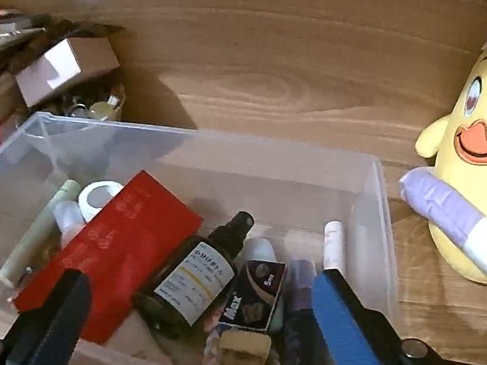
Prompt: For a 2 cm opening, is the dark bottle at pixel (x=194, y=277) narrow enough? (Y/N)
Response: N.

Prompt: What's the depth to the dark bottle at pixel (x=194, y=277)? No need to be exact.
Response: Maybe 19 cm.

